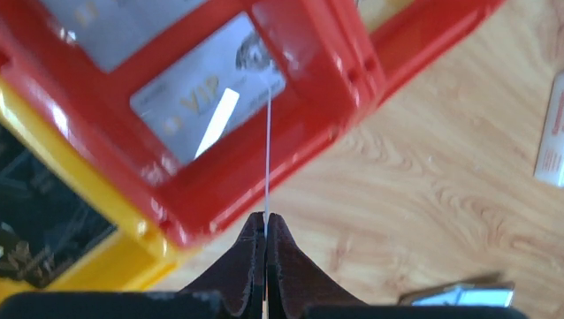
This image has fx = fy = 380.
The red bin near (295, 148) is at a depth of 23.3 cm.
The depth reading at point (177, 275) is 27.4 cm.
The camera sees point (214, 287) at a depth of 7.7 cm.
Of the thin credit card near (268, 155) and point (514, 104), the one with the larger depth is point (514, 104).
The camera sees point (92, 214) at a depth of 22.8 cm.
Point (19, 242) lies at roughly 21.4 cm from the camera.
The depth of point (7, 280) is 21.9 cm.
